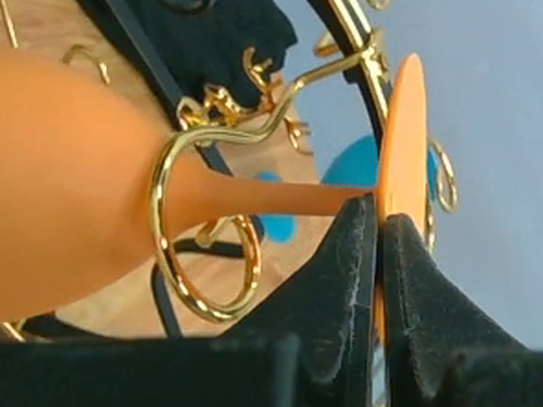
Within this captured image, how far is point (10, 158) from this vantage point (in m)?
0.179

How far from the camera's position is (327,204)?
0.172 m

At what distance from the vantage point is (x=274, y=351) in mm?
39

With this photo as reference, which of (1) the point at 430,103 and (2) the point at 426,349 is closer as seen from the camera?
(2) the point at 426,349

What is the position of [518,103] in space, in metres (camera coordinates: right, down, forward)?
(0.281, -0.113, 0.783)

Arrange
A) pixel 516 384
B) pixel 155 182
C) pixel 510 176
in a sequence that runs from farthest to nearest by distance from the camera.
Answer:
pixel 510 176 → pixel 155 182 → pixel 516 384

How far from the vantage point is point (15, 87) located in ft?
0.618

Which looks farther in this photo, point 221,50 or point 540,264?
point 540,264

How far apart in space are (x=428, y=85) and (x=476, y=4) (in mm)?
109

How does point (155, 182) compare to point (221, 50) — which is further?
point (221, 50)

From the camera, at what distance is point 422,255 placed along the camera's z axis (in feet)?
0.362

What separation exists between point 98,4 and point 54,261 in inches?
17.32

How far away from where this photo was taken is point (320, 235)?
2.668ft

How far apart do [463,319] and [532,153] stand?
2.487 feet

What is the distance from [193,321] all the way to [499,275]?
0.412 metres

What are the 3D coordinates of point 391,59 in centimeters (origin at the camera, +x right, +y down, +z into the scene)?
(14.4, -17.2, 83.9)

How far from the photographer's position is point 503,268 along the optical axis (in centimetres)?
83.5

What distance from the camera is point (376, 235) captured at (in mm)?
123

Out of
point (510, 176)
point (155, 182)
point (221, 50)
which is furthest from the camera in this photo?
point (510, 176)

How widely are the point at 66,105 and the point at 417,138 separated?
0.088 metres

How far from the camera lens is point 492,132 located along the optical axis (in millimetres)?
803

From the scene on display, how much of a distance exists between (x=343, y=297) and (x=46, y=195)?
10.6 centimetres

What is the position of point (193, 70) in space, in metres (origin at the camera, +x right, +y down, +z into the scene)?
(-0.067, -0.117, 0.636)
